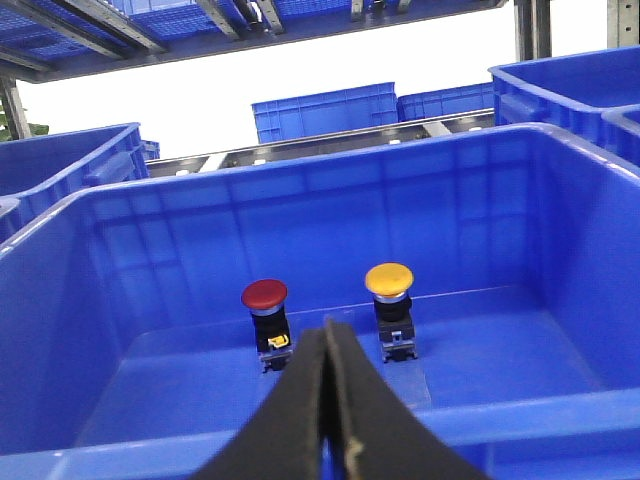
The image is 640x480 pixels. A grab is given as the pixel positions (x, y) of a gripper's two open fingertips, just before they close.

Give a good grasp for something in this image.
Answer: [[356, 308], [427, 303]]

